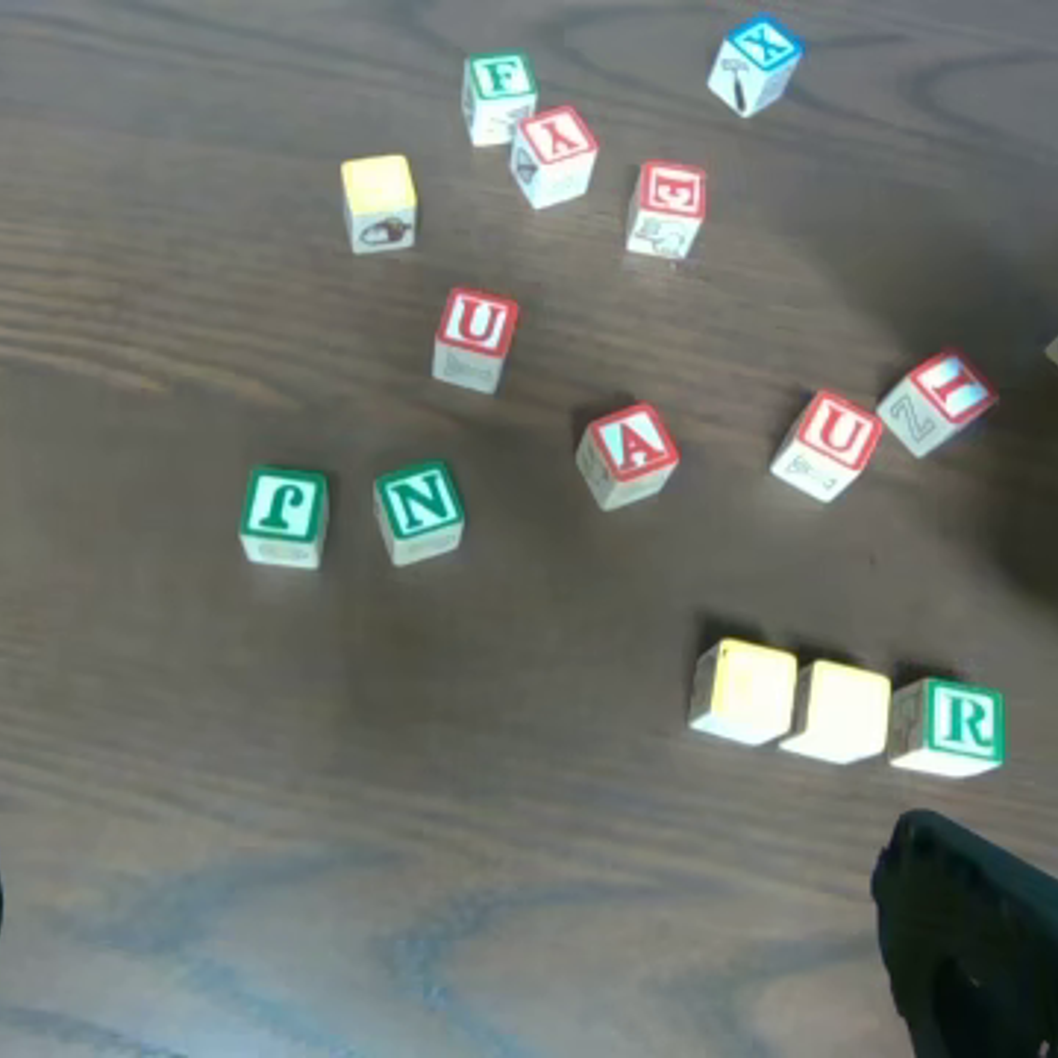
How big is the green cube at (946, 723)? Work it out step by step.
Actual size ≈ 3.6 cm
Edges: (946, 683), (946, 777)
Size in pixels = 777 - 683 = 94 px
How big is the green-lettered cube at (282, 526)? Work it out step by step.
Actual size ≈ 3.6 cm
Edges: (278, 562), (290, 472)
Size in pixels = √((290 - 278)² + (562 - 472)²) = 91 px
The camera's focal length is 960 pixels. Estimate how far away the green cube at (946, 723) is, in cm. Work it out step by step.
Distance = focal length · actual size / size in pixels = 960 · 3.6 / 94 = 36.8 cm
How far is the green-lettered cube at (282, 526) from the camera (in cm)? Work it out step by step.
Distance = focal length · actual size / size in pixels = 960 · 3.6 / 91 = 38.0 cm
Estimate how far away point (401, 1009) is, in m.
0.338
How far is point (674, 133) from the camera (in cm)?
49.3
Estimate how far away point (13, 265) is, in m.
0.444
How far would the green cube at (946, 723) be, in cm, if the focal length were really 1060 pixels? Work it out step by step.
Distance = focal length · actual size / size in pixels = 1060 · 3.6 / 94 = 40.6 cm
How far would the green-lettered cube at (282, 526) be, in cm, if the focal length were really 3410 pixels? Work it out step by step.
Distance = focal length · actual size / size in pixels = 3410 · 3.6 / 91 = 134.9 cm
